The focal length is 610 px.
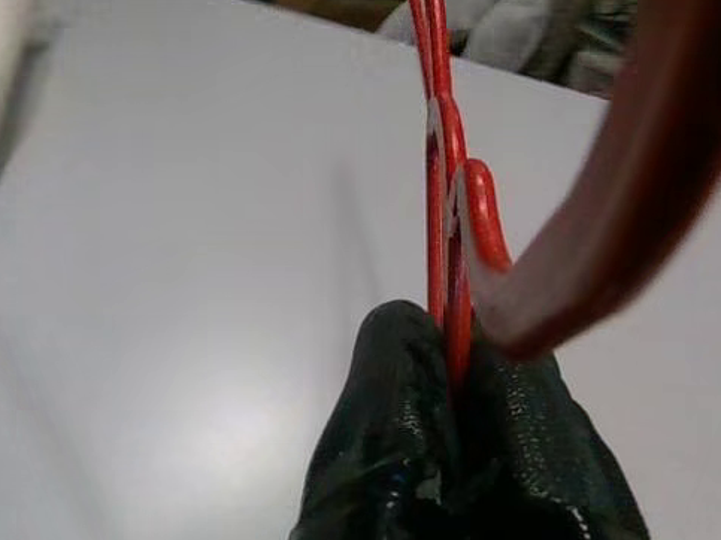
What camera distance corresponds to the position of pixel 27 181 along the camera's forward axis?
354 millimetres

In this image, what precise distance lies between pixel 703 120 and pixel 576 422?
0.04 m

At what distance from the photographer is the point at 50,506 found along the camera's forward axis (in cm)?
20.1

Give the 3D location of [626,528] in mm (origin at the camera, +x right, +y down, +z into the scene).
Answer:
(27, 26, 59)

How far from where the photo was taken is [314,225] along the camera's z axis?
1.140ft

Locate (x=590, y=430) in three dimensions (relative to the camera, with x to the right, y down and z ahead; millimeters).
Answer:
(26, 18, 66)

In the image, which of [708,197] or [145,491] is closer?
[708,197]

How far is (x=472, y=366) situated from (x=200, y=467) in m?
0.17

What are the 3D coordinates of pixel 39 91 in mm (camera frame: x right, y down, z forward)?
(-228, -127, 450)

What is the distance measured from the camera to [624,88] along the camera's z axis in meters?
0.05

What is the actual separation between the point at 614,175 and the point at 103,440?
0.22 m

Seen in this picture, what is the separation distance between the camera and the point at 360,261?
325mm

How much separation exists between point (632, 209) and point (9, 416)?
0.24m

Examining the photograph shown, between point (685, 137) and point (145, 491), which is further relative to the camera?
point (145, 491)

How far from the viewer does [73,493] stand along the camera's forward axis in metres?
0.20

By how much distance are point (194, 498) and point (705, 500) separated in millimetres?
193

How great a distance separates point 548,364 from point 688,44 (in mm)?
40

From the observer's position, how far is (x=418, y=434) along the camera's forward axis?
6.2 cm

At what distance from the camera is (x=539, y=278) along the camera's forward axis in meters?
0.06

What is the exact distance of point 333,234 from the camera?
0.34 m
